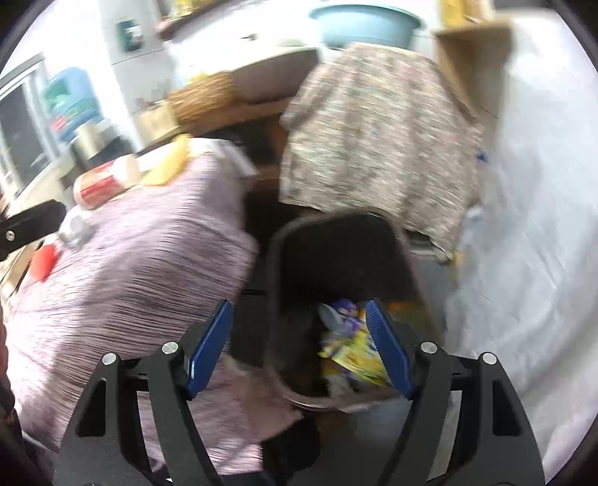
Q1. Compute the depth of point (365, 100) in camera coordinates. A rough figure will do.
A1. 0.47 m

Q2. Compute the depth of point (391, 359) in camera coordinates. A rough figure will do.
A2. 0.08 m

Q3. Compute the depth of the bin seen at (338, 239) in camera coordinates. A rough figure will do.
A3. 0.42 m

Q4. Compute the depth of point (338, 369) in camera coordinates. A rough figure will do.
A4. 0.39 m

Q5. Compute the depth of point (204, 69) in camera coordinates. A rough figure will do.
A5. 0.86 m

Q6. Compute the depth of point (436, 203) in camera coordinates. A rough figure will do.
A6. 0.60 m

